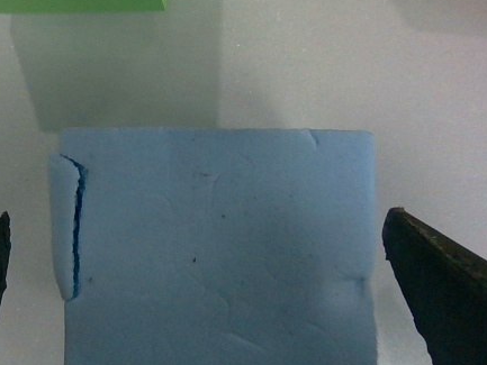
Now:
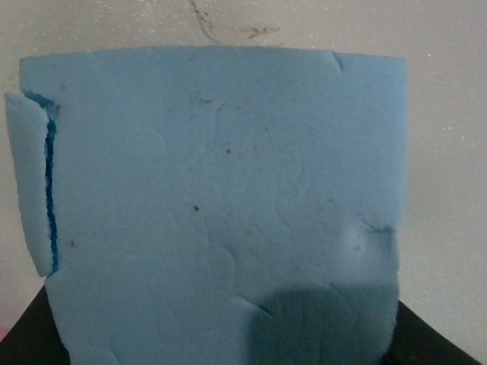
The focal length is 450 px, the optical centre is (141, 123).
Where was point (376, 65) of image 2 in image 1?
moved
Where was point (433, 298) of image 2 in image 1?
out of view
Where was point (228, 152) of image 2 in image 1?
moved
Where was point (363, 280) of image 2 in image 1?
on the gripper
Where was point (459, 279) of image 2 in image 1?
out of view
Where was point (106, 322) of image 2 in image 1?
moved
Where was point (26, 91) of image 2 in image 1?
moved
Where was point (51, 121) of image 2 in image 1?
moved
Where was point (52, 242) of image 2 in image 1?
on the gripper
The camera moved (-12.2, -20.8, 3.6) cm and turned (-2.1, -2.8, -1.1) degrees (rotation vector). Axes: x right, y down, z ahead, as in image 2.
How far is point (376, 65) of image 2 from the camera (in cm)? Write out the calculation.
In image 1: it moved, so can't triangulate
Depth by eye ≈ 6.3 cm
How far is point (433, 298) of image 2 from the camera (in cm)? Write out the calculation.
In image 1: out of view, so can't triangulate
Depth by eye ≈ 14.4 cm
